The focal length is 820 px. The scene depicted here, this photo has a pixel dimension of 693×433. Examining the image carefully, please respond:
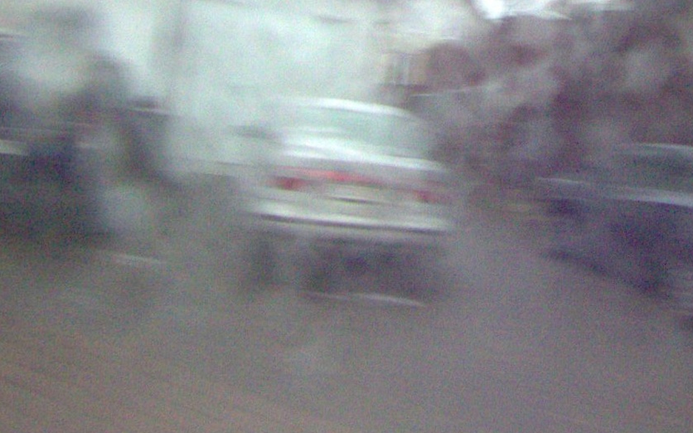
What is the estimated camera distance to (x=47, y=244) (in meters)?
7.70

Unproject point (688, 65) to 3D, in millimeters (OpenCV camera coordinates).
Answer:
(4262, -1811, 9564)

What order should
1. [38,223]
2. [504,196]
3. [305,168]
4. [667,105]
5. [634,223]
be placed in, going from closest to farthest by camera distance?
[305,168]
[634,223]
[38,223]
[667,105]
[504,196]

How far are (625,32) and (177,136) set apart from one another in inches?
256

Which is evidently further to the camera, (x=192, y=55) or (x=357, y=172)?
(x=192, y=55)

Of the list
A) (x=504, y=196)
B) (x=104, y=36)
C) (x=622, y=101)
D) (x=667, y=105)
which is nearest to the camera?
(x=667, y=105)

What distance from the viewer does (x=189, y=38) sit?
12288 mm

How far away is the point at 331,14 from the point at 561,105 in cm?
370

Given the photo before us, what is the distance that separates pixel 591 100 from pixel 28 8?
7824 millimetres

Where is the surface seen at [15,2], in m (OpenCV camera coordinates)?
(-4.40, -2.83, 12.04)

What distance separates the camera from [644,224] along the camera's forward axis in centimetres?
724

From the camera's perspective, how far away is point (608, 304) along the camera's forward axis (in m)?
7.13

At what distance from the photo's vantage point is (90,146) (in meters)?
7.44

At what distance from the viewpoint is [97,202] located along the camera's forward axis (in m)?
7.53

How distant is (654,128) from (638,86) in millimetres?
640

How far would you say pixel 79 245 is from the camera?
7715mm

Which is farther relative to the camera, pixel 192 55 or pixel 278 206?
pixel 192 55

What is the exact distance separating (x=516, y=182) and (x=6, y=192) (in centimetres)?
783

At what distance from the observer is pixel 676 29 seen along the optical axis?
9.75m

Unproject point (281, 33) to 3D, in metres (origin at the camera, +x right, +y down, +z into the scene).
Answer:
(-0.93, -2.62, 12.42)

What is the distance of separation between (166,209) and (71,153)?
7.83 feet

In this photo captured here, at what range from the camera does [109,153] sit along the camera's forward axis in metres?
7.55
